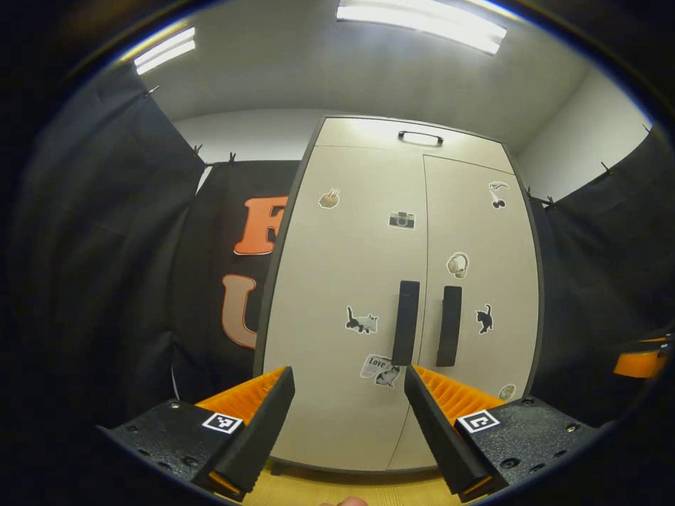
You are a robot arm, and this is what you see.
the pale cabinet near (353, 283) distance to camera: 370 mm
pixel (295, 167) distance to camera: 1070 mm
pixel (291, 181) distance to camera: 1048 mm
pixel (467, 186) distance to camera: 419 mm
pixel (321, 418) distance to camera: 288 mm
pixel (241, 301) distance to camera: 904 mm
